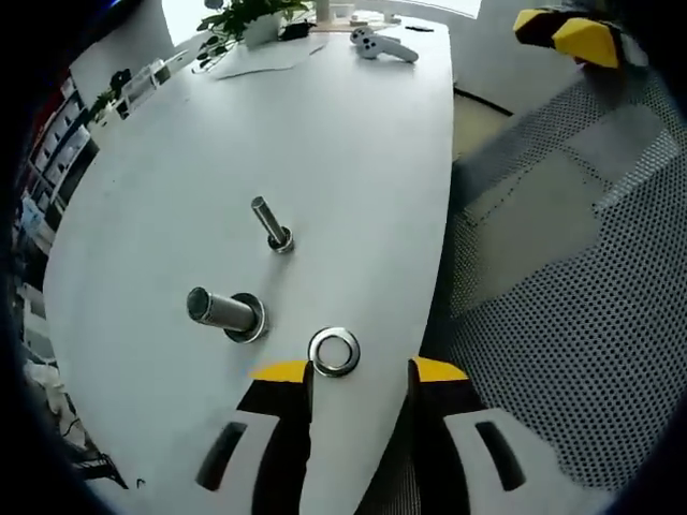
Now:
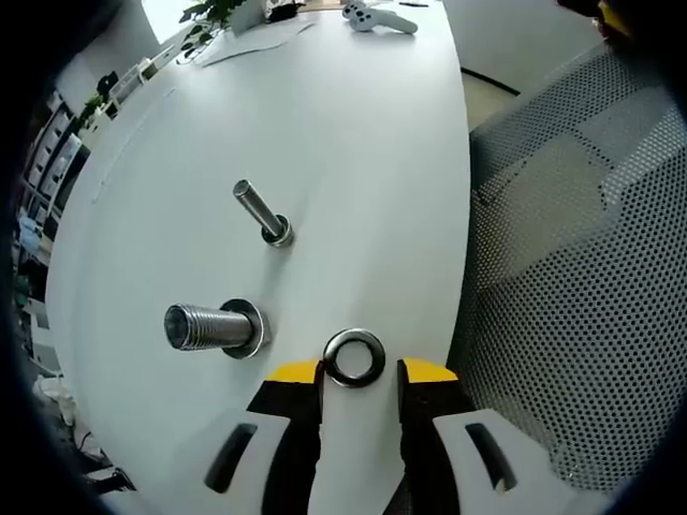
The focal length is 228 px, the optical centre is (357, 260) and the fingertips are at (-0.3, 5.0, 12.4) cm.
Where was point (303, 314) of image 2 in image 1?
[298, 311]
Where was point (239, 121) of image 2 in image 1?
[251, 137]
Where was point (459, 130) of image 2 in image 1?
[445, 160]
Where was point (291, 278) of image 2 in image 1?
[291, 281]
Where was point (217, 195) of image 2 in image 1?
[229, 204]
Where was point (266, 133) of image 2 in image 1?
[275, 151]
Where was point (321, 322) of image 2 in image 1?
[313, 318]
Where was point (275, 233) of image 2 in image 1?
[279, 241]
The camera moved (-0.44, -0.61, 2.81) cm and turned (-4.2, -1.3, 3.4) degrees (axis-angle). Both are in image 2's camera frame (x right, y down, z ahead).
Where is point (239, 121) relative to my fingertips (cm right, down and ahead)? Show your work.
In image 1: (251, 137)
Lens distortion: too large to triangulate
Depth ≈ 18.8 cm
Right of the camera ≈ -12.8 cm
Down from the camera ≈ -15.0 cm
Offset = (right, down, depth) − fingertips = (-12.8, -15.0, 18.8) − (-0.3, 5.0, 12.4) = (-12.5, -20.0, 6.4) cm
Is that point where the fingertips would close? no
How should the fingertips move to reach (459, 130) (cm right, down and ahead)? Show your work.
In image 1: (445, 160)
Lens distortion: too large to triangulate
Depth ≈ 17.4 cm
Right of the camera ≈ 9.7 cm
Down from the camera ≈ -12.4 cm
Offset = (right, down, depth) − fingertips = (9.7, -12.4, 17.4) − (-0.3, 5.0, 12.4) = (10.0, -17.4, 5.0) cm
Is that point where the fingertips would close? no
